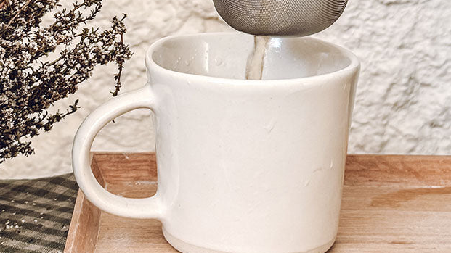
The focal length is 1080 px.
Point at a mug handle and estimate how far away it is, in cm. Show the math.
Location: (85, 161)
Edges: (108, 101), (118, 216)
Size in the image = sqrt((118 - 108)**2 + (216 - 101)**2) = 115 px
True size ~ 5.0 cm
Distance = focal length * true size / size in the image = 1080 * 5.0 / 115 = 47.0 cm
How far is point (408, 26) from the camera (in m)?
0.608
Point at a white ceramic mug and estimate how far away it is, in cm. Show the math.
Location: (238, 148)
Edges: (75, 169), (347, 133)
Size in the image = sqrt((347 - 75)**2 + (169 - 133)**2) = 274 px
True size ~ 11.4 cm
Distance = focal length * true size / size in the image = 1080 * 11.4 / 274 = 44.9 cm
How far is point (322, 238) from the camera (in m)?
0.459
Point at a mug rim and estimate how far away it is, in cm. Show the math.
Location: (252, 81)
Edges: (144, 58), (359, 68)
Size in the image = sqrt((359 - 144)**2 + (68 - 58)**2) = 215 px
True size ~ 9.0 cm
Distance = focal length * true size / size in the image = 1080 * 9.0 / 215 = 45.2 cm
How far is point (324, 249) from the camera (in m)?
0.462
